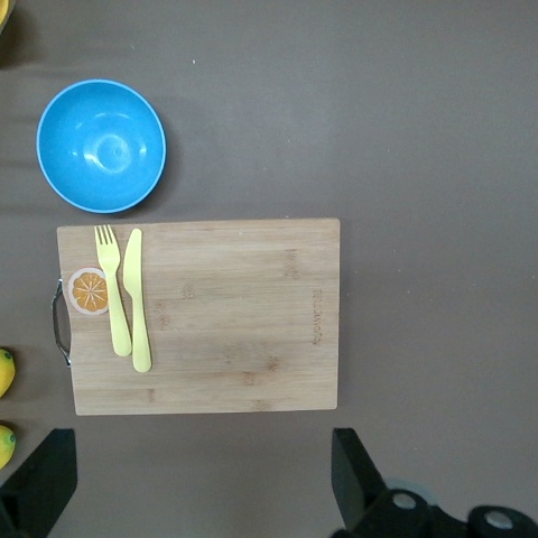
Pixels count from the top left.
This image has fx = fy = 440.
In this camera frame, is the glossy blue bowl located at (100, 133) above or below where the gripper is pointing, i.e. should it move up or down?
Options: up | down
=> up
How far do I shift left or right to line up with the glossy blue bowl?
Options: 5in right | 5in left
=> 5in left
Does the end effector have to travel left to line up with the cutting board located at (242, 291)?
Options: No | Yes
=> No
